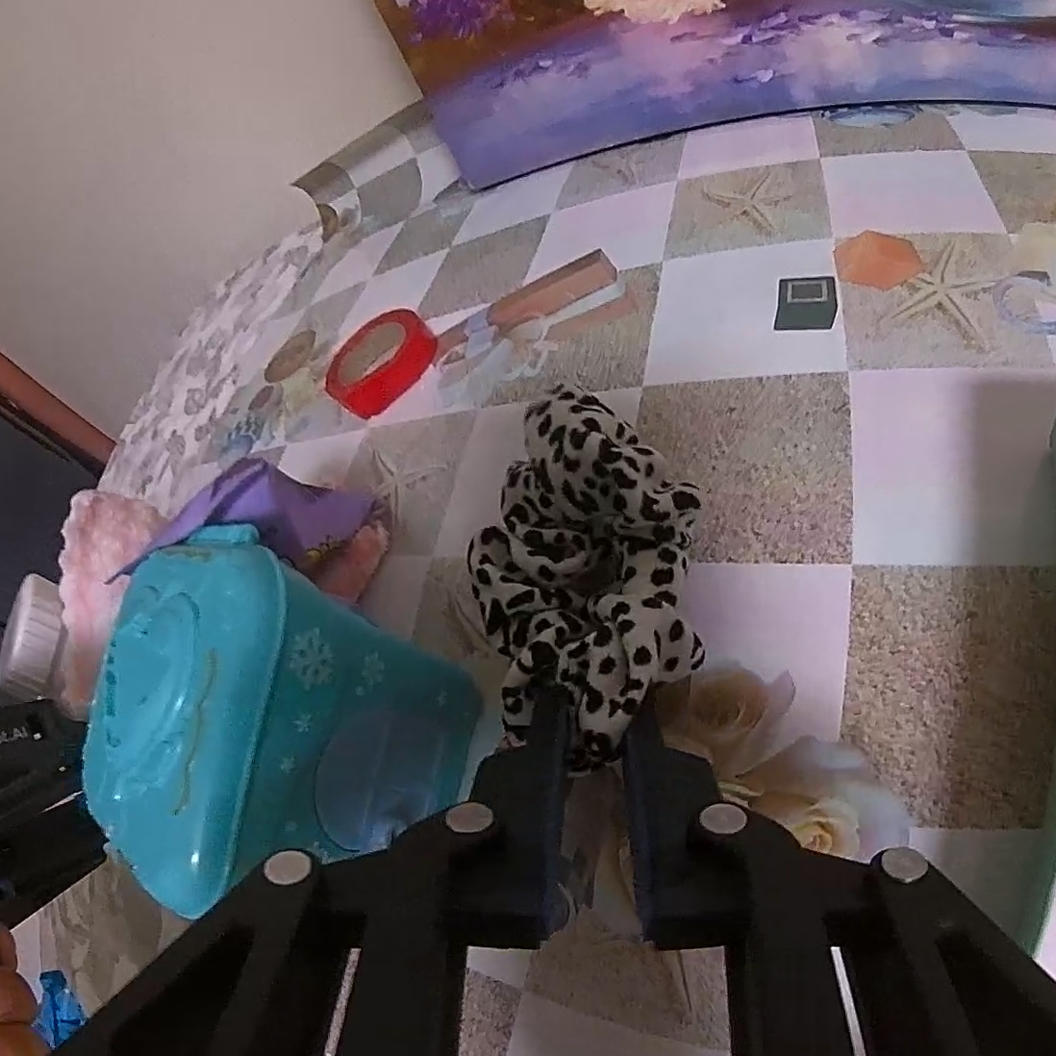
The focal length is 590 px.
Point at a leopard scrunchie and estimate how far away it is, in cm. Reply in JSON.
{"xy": [591, 583], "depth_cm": 13.5}
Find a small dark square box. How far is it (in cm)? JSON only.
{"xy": [805, 304], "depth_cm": 17.2}
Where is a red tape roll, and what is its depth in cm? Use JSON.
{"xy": [382, 362], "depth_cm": 24.4}
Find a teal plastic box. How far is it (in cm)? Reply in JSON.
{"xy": [240, 717], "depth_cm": 9.0}
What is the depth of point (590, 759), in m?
0.12
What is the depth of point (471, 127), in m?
0.28
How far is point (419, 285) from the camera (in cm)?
29.0
